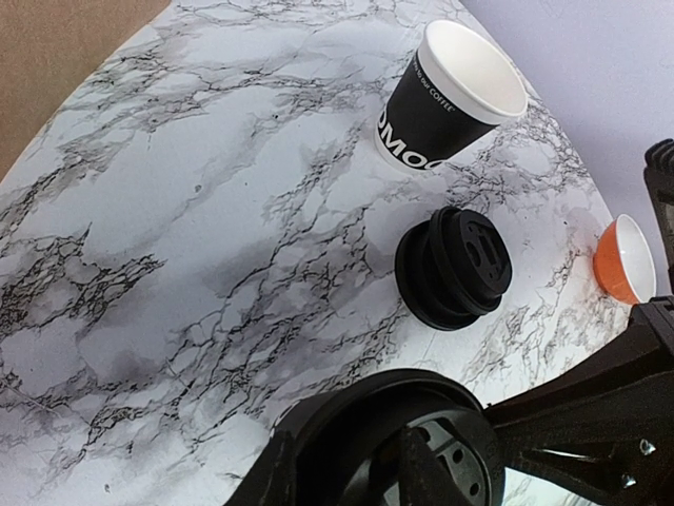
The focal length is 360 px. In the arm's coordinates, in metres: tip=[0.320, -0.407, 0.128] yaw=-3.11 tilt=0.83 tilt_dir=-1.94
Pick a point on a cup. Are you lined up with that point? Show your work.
Cup: pixel (459, 86)
Spot straight below the gripper: (346, 445)
Gap right in the picture ≈ 0.083 m
Gap up in the picture ≈ 0.179 m
Picture right, in the arm's axes = (cos(yaw), sin(yaw)) = (cos(-3.11), sin(-3.11)) = (-1.000, -0.032)
Picture up, in the arm's axes = (-sin(yaw), cos(yaw)) = (0.032, -1.000)
Move = gap right · picture right + gap up · picture up = 0.083 · (-1.000, -0.032) + 0.179 · (0.032, -1.000) = (-0.077, -0.182) m
Goal = tip + move = (0.320, -0.407) + (-0.077, -0.182) = (0.243, -0.589) m
Distance to move = √((-0.077)² + (-0.182)²) = 0.198 m
Lined up (within 0.02 m)? 0.198 ≥ 0.02, so no
